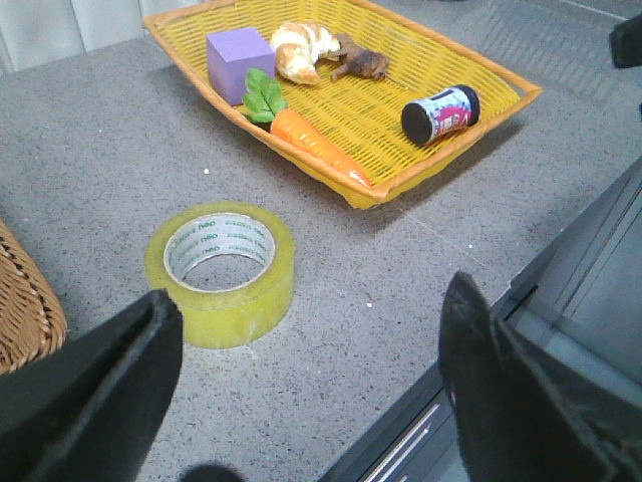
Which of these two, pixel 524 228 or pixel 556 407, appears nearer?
pixel 556 407

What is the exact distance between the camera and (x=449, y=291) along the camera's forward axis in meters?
0.12

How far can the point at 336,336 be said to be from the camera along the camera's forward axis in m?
0.38

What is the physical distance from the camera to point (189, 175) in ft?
1.67

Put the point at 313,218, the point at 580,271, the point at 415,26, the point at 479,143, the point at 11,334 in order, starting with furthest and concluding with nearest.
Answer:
the point at 580,271 > the point at 415,26 > the point at 479,143 > the point at 313,218 > the point at 11,334

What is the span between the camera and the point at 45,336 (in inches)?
11.46

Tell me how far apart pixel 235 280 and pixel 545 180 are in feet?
1.12

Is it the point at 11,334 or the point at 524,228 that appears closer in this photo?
the point at 11,334

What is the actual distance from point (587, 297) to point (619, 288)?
0.288 feet

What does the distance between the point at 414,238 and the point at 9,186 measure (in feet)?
1.30

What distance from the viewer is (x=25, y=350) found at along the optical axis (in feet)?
1.05

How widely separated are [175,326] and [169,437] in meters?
0.25

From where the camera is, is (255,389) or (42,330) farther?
(255,389)

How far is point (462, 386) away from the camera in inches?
3.98

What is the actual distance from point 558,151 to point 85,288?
19.90 inches

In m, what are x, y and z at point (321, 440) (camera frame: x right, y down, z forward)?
(0.000, 0.143, 0.319)

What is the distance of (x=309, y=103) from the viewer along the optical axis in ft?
1.98

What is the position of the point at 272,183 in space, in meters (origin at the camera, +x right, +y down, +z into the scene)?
(-0.051, -0.036, 0.503)

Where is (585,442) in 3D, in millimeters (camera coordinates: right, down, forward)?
(35, 30, 66)

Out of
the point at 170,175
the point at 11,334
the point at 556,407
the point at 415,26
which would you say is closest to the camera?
the point at 556,407

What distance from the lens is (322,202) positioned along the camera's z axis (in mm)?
485

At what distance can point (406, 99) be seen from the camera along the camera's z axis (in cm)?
61.9

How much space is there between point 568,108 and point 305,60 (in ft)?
1.11
